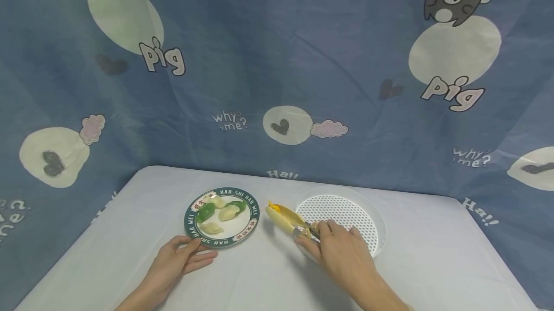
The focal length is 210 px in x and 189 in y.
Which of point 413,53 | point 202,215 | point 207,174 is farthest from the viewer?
point 207,174

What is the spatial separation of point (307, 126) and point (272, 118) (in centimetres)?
8.9

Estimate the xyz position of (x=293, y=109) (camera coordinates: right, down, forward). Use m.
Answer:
(0.023, -0.118, 0.489)

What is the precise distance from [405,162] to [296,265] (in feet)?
1.373

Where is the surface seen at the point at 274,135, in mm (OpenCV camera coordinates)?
(-26, -57, 553)

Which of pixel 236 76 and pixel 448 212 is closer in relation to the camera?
pixel 236 76

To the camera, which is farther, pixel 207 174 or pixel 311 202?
pixel 207 174

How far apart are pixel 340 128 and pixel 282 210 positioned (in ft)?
0.862

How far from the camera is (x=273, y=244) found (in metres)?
0.491

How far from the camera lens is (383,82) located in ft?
1.495

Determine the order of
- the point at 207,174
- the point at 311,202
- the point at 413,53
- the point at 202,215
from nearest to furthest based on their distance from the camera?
the point at 413,53 → the point at 202,215 → the point at 311,202 → the point at 207,174

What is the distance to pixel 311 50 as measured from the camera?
39.7cm

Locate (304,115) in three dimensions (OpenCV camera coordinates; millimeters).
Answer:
(47, -104, 497)

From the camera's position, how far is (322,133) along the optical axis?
20.95 inches

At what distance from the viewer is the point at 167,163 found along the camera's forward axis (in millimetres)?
675

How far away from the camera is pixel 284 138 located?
0.553 m

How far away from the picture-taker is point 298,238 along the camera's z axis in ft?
1.328

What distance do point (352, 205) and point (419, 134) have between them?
26.9 cm

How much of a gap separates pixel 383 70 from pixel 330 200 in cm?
38.7

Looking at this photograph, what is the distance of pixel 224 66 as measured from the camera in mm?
432

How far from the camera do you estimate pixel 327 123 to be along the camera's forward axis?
511mm

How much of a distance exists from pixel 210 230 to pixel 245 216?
9.0 cm
